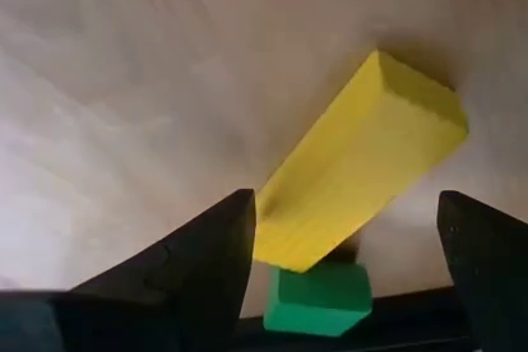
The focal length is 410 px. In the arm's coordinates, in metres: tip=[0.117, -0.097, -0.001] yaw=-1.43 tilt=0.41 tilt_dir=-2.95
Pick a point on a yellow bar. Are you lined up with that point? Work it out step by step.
Yellow bar: at (360, 158)
Spot straight below the gripper: (347, 214)
Offset right in the picture ≈ 0.001 m
Offset up in the picture ≈ 0.023 m
Picture right, in the arm's axes = (cos(yaw), sin(yaw)) = (cos(-1.43), sin(-1.43)) = (0.140, -0.990)
Picture up, in the arm's axes = (-sin(yaw), cos(yaw)) = (0.990, 0.140)
Move = offset right · picture right + offset up · picture up = 0.001 · (0.140, -0.990) + 0.023 · (0.990, 0.140) = (0.023, 0.002) m
New position = tip + move = (0.117, -0.097) + (0.023, 0.002) = (0.140, -0.095) m
Distance to move = √(0.023² + 0.002²) = 0.023 m
Lined up (within 0.02 m)? 0.023 ≥ 0.02, so no
